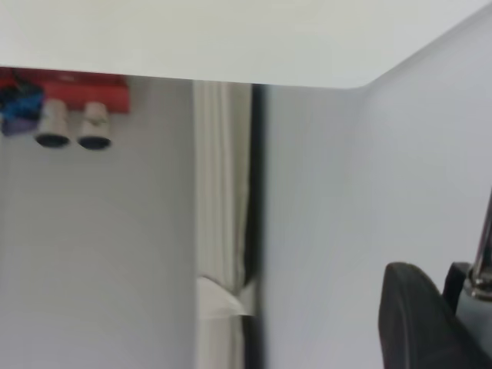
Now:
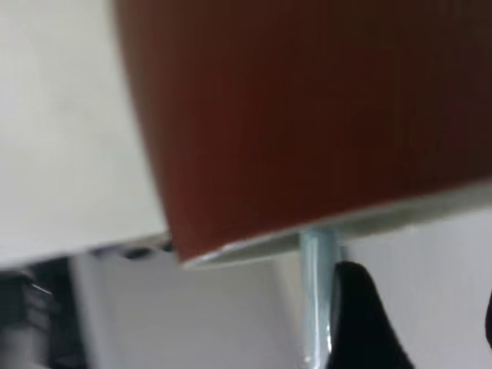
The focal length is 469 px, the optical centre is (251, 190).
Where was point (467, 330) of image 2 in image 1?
[365, 238]
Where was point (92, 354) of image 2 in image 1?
out of view
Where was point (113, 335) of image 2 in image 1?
[9, 219]
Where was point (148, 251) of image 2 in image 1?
[65, 143]
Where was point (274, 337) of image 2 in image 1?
[178, 254]
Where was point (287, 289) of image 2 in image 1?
[202, 205]
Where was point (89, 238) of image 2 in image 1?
[10, 44]
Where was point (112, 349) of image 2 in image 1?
[5, 232]
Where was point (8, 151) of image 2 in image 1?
out of view
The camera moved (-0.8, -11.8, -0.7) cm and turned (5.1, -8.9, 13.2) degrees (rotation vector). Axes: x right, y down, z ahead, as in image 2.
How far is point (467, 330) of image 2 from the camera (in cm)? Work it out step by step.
Match in image 1: (365, 238)
Lens distortion: small
With the camera's turn undone = (365, 238) rotated by (-5.1, 8.9, -13.2) degrees = (461, 246)
Parallax in y = 246 - 330 = -84 px
Pixels from centre = 246 - 190 = 56 px
Depth = (focal length · move down - pixels from centre · move ahead) / parallax = (469 · (-11.8) - 56 · (-0.7)) / (-84) = (-5534.2 - (-39.2)) / (-84) = -5495 / (-84) = 65.4 cm
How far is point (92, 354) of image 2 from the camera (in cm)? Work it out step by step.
Match in image 1: out of view, so can't triangulate
Estimated depth ≈ 162.4 cm
